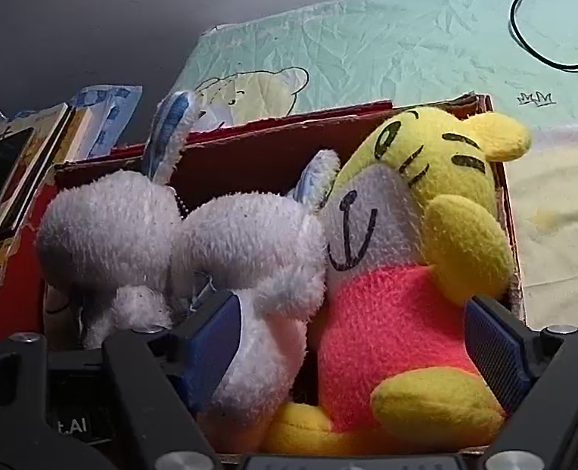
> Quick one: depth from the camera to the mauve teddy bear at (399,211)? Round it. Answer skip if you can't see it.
skip
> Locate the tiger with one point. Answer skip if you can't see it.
(393,325)
